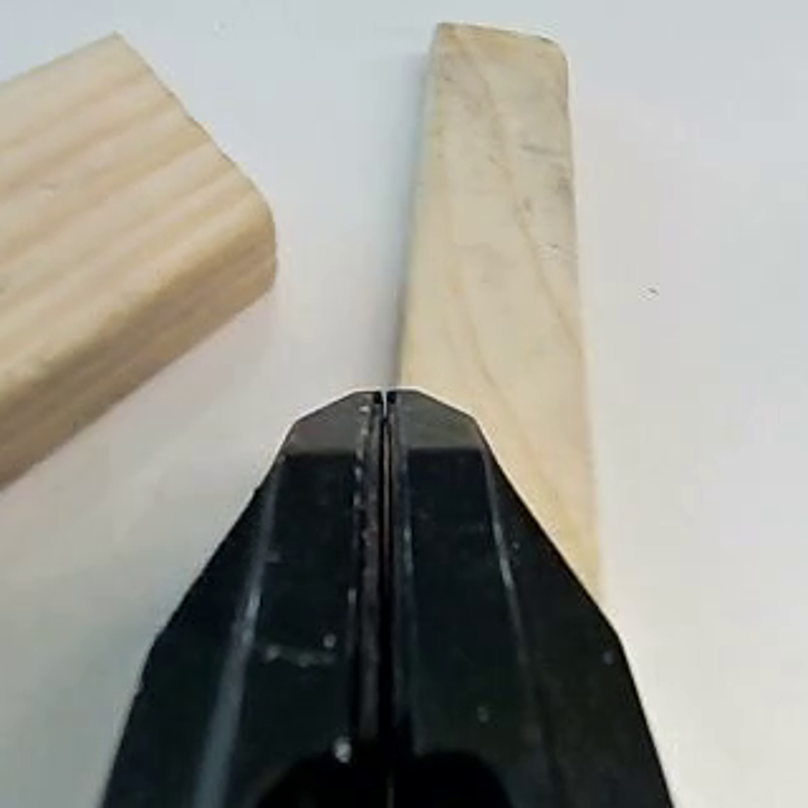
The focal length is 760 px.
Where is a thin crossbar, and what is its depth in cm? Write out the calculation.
Pixel: (496, 266)
Edge pixels: (403, 322), (582, 310)
Size in pixels = sqrt((582 - 403)**2 + (322 - 310)**2) = 179 px
Actual size ~ 3.2 cm
Depth = focal length * actual size / size in pixels = 760 * 3.2 / 179 = 13.6 cm
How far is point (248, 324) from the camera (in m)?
0.134
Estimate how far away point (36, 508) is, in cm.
11.4
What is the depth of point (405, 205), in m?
0.152
